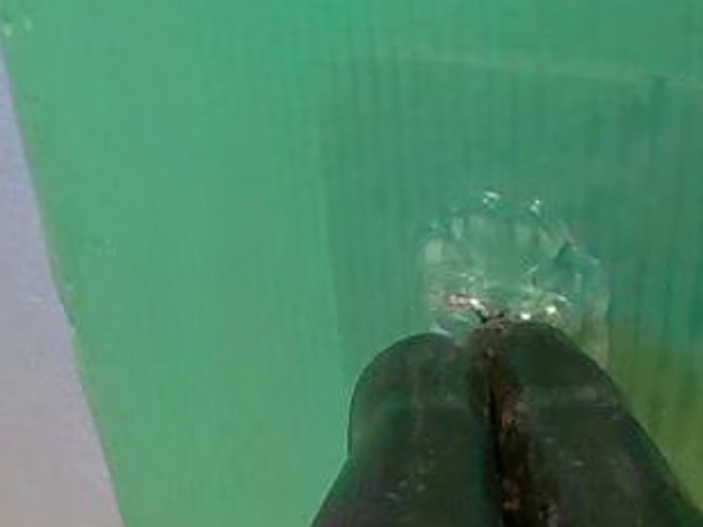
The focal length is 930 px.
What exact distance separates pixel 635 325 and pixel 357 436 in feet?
0.130

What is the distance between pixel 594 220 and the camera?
0.102 m

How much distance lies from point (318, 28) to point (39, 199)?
89mm

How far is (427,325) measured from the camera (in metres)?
0.123

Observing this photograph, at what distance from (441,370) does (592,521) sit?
30mm

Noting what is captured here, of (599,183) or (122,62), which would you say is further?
(122,62)

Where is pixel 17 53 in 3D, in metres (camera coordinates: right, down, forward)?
(-0.059, -0.037, 0.169)

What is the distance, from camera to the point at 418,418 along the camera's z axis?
3.09 inches

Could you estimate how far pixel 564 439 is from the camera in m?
0.077

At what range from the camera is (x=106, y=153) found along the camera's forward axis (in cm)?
16.2

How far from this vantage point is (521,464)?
76mm

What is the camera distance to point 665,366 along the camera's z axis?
104 mm

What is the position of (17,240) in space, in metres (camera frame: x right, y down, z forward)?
(-0.070, -0.004, 0.198)

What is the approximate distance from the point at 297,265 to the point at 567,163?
4.9 cm

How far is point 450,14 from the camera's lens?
10.4 cm

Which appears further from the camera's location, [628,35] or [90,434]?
[90,434]

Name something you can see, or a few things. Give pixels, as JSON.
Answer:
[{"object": "clear plastic hook", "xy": [514, 261]}]

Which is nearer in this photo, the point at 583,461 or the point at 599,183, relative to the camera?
the point at 583,461
